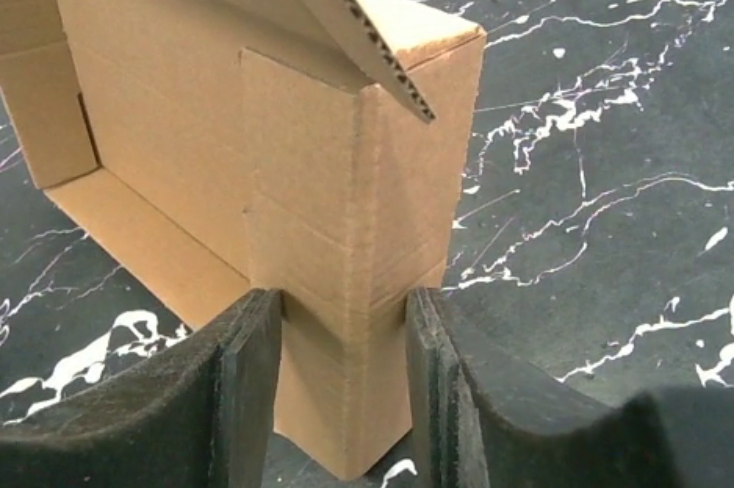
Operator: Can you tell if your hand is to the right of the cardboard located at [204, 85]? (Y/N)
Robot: Y
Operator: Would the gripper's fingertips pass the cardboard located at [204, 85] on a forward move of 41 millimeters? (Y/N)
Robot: N
